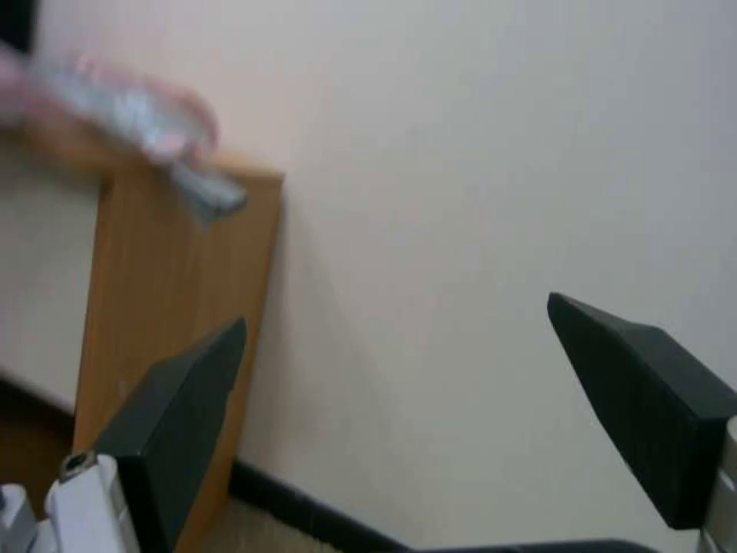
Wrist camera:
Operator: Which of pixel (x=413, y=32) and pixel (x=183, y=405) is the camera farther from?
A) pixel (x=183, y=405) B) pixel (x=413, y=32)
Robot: B
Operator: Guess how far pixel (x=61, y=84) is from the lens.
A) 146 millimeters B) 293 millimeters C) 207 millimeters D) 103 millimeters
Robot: B
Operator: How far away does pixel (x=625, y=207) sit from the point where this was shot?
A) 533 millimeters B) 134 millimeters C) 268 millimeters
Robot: A
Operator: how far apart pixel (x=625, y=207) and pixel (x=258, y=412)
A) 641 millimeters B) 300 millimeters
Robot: A
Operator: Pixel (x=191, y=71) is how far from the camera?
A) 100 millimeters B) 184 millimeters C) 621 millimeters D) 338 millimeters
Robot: C
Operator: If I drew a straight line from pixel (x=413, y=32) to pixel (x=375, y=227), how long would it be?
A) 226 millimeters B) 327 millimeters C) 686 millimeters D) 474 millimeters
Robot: A
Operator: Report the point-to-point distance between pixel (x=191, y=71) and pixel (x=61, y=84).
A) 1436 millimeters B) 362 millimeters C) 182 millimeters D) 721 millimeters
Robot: B
